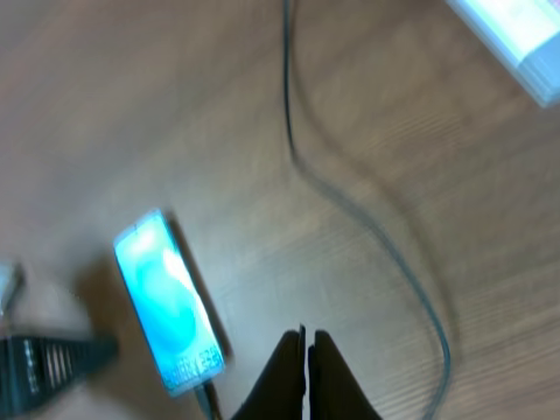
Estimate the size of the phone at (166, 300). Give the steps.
True span ≈ 15.7 cm
Opposite edges: (136, 223), (199, 384)
Span in pixels = √((199 - 136)² + (384 - 223)²) = 173 px
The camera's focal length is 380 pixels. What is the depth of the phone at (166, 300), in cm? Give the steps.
Distance from the camera = focal length × true span / span in pixels = 380 × 15.7 / 173 = 34.5 cm
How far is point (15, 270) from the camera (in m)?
0.33
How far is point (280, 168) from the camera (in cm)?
30.8
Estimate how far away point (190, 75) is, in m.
0.35
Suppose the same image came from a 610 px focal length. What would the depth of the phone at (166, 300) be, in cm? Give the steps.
Distance from the camera = focal length × true span / span in pixels = 610 × 15.7 / 173 = 55.4 cm
